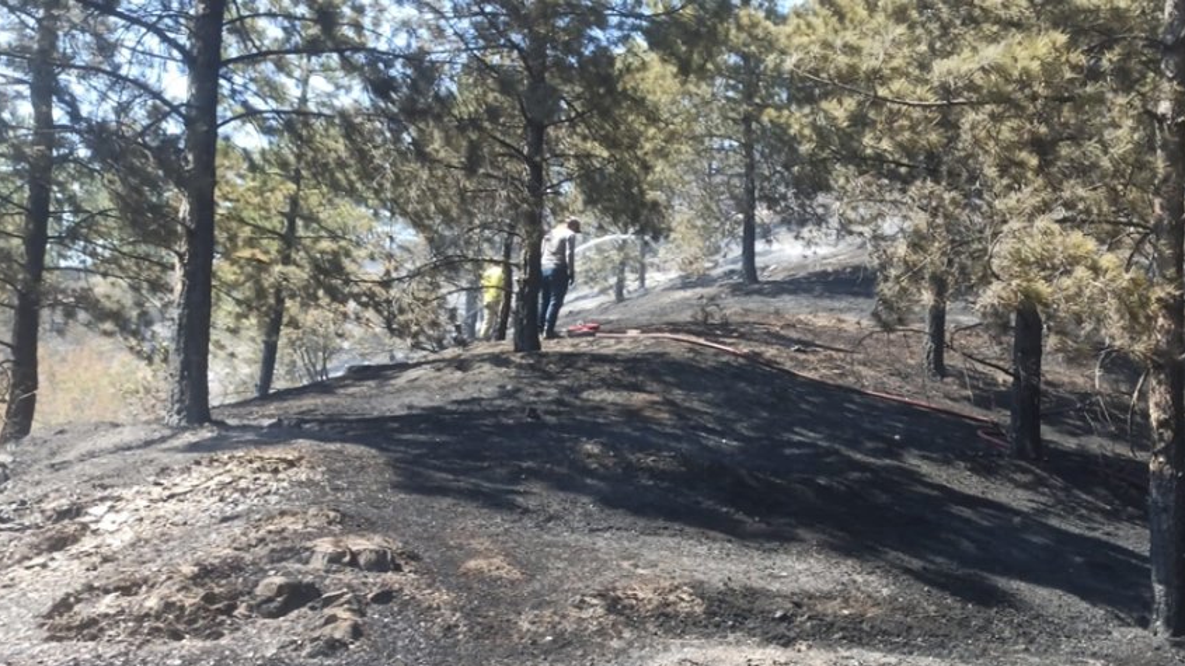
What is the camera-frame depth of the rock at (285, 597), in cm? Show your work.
Edge pixels: (251, 612), (315, 583)
Physical size across the view ≈ 37.8 cm
Apparent size = sqrt((315 - 251)^2 + (612 - 583)^2) = 70 px
Focal length ≈ 1470 px
Distance from the camera = focal length * physical size / apparent size = 1470 * 37.8 / 70 = 793.8 cm
